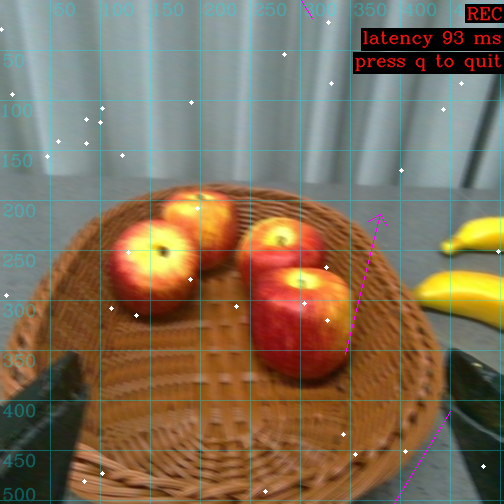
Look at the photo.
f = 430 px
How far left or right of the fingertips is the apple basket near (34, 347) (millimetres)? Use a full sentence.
The horizontal offset in the image from the tool tip to the apple basket near (34, 347) is 106 mm to the left.
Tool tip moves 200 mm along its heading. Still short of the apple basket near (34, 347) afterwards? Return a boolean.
false
